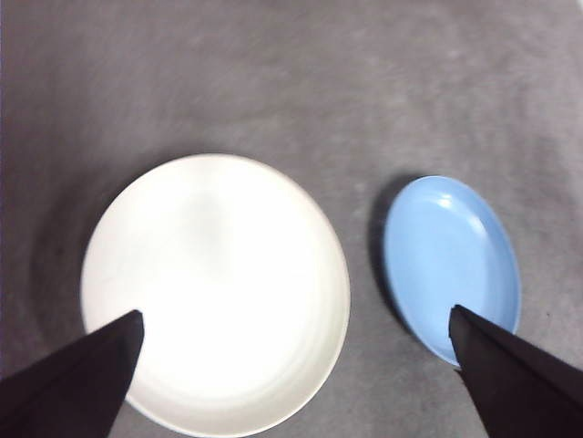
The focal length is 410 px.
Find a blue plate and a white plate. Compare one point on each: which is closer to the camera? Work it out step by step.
Blue plate: pixel (450, 265), depth ≈ 45.8 cm
White plate: pixel (216, 290), depth ≈ 32.0 cm
Compare the depths: 32.0 < 45.8
Closer: white plate
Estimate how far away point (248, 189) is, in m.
0.347
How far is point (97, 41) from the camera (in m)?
0.327
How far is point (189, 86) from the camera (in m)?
0.359
